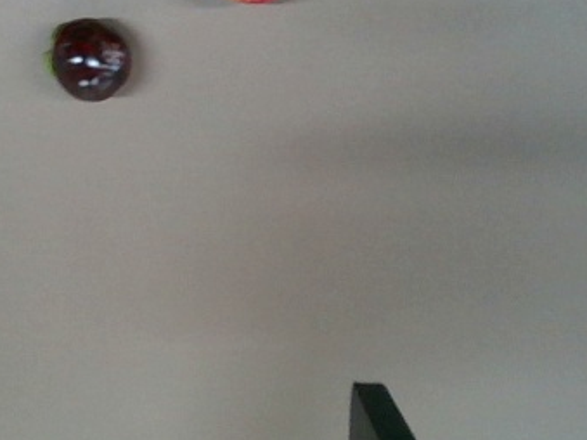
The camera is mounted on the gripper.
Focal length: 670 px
The z-distance from the camera to the maroon fruit at (90, 52) is nineteen inches.
